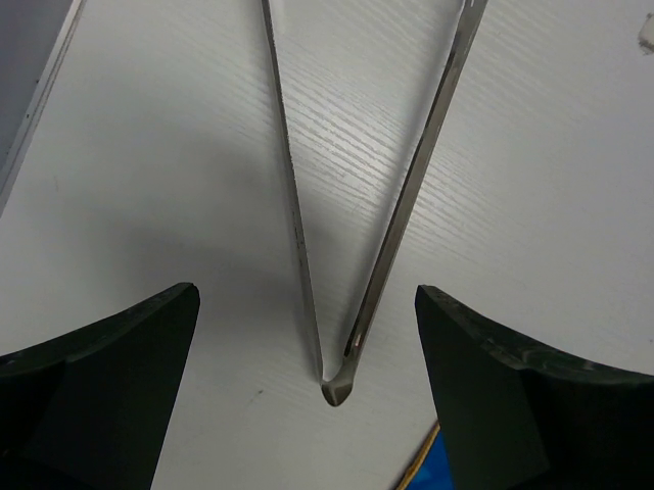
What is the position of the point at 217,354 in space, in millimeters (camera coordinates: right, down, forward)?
(-60, 63, 237)

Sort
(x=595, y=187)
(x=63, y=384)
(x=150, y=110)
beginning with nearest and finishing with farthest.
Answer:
(x=63, y=384) < (x=150, y=110) < (x=595, y=187)

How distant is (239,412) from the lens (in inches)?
9.73

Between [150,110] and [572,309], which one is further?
[572,309]

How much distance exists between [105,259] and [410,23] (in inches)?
8.11

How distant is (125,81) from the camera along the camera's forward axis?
0.200m

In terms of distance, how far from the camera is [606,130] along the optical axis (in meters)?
0.229

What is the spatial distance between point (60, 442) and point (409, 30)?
0.222 metres

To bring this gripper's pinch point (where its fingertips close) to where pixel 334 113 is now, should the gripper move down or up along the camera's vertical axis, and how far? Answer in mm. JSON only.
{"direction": "up", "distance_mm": 89}

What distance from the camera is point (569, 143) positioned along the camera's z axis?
0.229m

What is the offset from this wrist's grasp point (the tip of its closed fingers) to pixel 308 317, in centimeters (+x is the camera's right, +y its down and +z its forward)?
(-0.1, 2.4, 8.8)

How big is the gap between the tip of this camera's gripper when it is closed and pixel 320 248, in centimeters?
8.1

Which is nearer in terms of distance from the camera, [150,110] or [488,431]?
[488,431]

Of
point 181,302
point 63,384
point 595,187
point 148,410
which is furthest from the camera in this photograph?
point 595,187

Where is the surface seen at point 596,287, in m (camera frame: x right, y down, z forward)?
(0.175, 0.024, 0.250)

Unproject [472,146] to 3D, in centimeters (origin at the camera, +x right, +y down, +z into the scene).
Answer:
(8.6, -5.7, 22.4)

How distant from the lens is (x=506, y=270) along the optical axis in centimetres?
24.2

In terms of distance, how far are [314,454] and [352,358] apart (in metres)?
0.071

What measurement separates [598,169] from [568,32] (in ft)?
0.259

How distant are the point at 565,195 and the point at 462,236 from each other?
0.218 feet

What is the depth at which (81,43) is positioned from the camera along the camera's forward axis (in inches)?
7.69

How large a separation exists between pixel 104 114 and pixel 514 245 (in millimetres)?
239

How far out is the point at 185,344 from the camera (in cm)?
14.1

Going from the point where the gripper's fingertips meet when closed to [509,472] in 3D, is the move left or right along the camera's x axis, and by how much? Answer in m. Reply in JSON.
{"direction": "right", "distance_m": 0.043}

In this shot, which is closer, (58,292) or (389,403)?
(58,292)

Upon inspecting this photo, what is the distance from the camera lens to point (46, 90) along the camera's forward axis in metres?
0.199

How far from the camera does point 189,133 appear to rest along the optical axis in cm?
20.9
